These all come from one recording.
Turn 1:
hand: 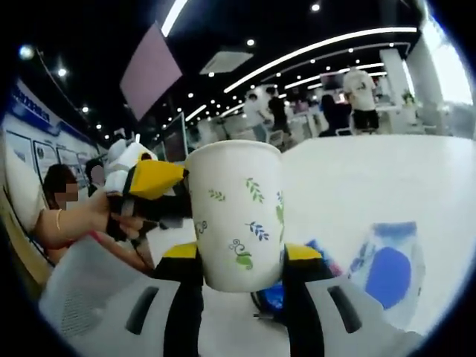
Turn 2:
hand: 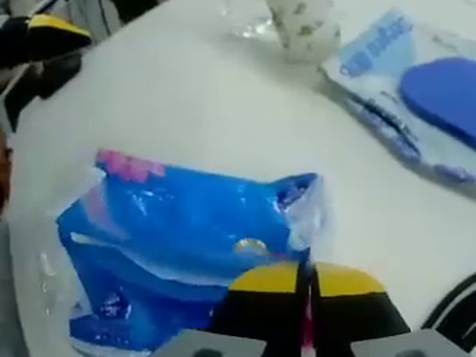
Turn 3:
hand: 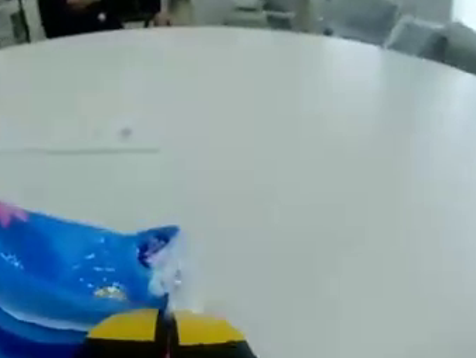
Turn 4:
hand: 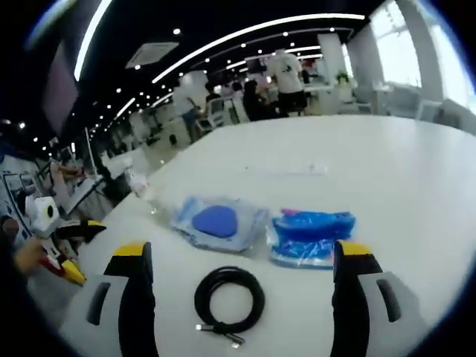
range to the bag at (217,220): 0.31 metres
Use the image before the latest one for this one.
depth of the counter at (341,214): 0.28 metres
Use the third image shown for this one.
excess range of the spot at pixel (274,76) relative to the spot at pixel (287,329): 0.33 metres
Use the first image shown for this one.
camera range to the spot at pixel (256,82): 4.27 metres
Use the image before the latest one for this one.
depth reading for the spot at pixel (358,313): 0.20 metres
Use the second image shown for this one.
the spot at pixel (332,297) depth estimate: 0.08 metres
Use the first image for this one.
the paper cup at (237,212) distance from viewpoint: 0.08 metres
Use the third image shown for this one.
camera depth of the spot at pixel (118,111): 0.38 metres
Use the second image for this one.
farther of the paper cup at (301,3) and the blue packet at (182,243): the paper cup
